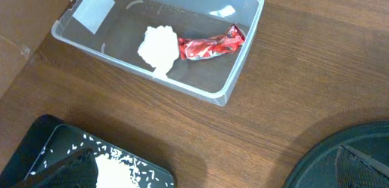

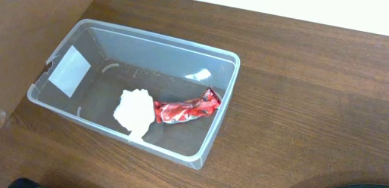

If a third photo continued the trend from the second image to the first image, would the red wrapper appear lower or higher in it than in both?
higher

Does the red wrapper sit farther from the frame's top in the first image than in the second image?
no

